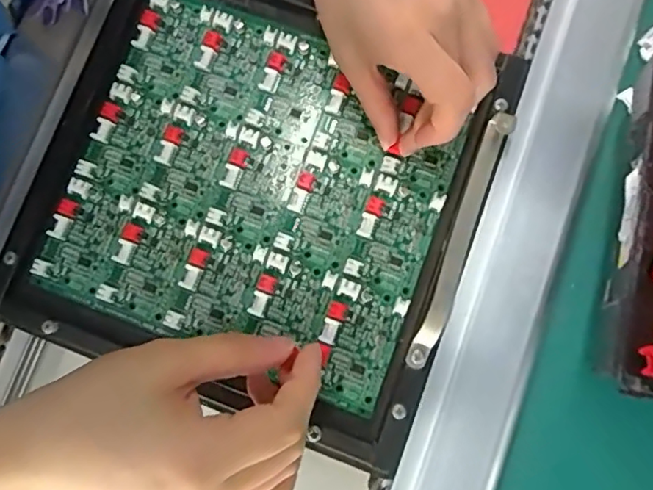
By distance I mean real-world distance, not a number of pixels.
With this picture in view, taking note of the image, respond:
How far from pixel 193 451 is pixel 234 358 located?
0.043 meters

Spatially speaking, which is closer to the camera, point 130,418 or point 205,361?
point 130,418

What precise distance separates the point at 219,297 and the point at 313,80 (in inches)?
5.18

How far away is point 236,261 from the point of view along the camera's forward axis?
30.1 cm

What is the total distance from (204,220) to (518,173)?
0.172 metres

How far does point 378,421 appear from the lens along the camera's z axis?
0.948ft

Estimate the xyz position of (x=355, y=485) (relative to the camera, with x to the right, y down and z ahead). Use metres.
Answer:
(0.018, 0.163, 0.391)

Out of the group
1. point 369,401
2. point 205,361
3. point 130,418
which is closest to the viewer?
point 130,418

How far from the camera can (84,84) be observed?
0.305m

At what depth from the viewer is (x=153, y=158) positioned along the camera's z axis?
30.7cm

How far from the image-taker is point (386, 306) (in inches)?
11.74

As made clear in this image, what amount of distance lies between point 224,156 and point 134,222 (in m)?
0.061

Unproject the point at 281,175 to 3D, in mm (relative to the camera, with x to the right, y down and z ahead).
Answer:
(-25, -38, 306)

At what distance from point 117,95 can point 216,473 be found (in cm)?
21.4

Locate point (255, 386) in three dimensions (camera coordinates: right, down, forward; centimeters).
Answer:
(-3.2, 6.3, 25.2)

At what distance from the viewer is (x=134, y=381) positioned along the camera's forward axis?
0.698ft

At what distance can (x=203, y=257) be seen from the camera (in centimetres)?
29.9

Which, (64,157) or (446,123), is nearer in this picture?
(446,123)

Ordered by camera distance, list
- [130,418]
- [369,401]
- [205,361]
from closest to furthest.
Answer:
[130,418] < [205,361] < [369,401]

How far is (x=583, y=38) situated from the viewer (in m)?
0.309

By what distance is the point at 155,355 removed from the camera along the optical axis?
0.724 ft

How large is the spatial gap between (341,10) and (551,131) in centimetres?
13.5
